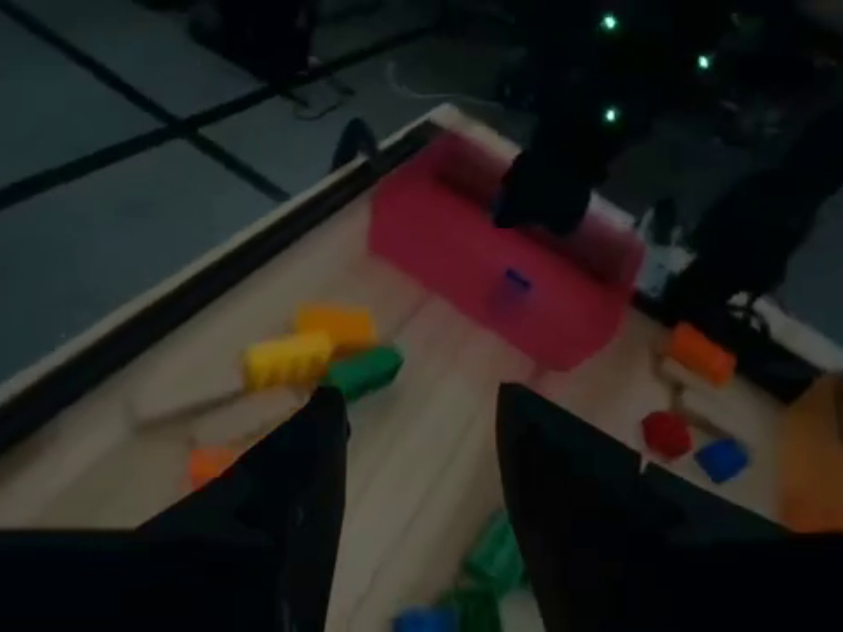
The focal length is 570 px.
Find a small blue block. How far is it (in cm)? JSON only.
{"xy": [722, 457], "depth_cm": 50.3}
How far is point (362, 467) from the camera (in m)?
0.41
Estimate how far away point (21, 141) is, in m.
1.70
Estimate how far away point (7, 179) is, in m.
1.58
